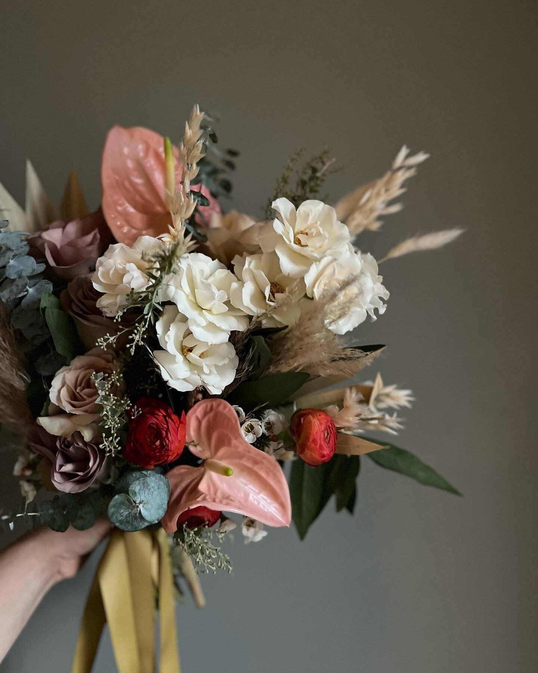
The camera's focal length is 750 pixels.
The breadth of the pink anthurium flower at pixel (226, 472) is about 9.2 centimetres.
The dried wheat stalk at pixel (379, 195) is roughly 3.5 centimetres across.
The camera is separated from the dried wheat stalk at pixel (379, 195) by 66.0 centimetres.
